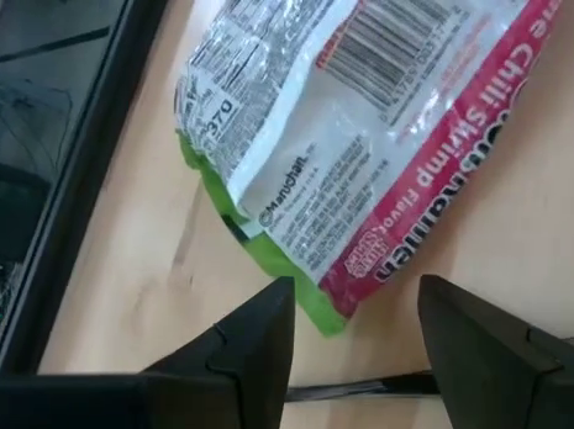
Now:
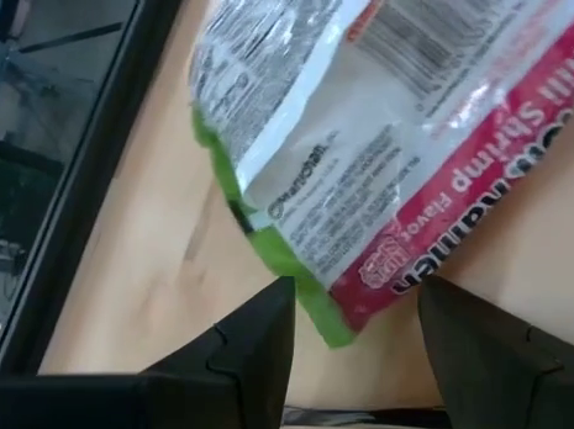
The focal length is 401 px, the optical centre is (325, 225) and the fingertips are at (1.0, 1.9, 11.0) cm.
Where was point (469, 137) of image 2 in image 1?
[428, 139]
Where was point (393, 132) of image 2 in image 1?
[363, 141]
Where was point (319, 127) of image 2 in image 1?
[298, 141]
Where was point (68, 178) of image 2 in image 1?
[59, 191]
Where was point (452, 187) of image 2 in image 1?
[418, 184]
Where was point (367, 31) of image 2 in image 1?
[332, 58]
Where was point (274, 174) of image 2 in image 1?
[262, 186]
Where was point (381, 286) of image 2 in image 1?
[365, 275]
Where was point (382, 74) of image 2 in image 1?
[348, 92]
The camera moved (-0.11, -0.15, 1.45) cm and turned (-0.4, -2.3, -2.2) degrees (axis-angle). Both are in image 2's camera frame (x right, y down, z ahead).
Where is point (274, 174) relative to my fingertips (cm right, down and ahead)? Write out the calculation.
Same point in image 1: (262, 186)
Lens distortion: small
Corrected for the turn = (262, 186) rotated by (0.4, 2.3, 2.2) degrees = (280, 181)
Shift in y = 181 - 174 = 7 px, too small to triangulate
Estimated depth: about 10.2 cm
Right of the camera = (x - centre x) * depth / focal length = (274 - 325) * 10.2 / 401 = -1.3 cm
Down from the camera = (y - centre y) * depth / focal length = (174 - 225) * 10.2 / 401 = -1.3 cm
Offset = (right, down, depth) - fingertips = (-1.3, -1.3, 10.2) - (1.0, 1.9, 11.0) = (-2.3, -3.2, -0.8) cm
Is that point where the fingertips would close? no
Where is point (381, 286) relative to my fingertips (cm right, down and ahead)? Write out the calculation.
Same point in image 1: (365, 275)
Lens distortion: small, but the shift is too small to rely on once the turn is undone
Estimated depth: about 9.8 cm
Right of the camera = (x - centre x) * depth / focal length = (381 - 325) * 9.8 / 401 = 1.4 cm
Down from the camera = (y - centre y) * depth / focal length = (286 - 225) * 9.8 / 401 = 1.5 cm
Offset = (right, down, depth) - fingertips = (1.4, 1.5, 9.8) - (1.0, 1.9, 11.0) = (0.4, -0.4, -1.2) cm
Is that point where the fingertips would close? yes
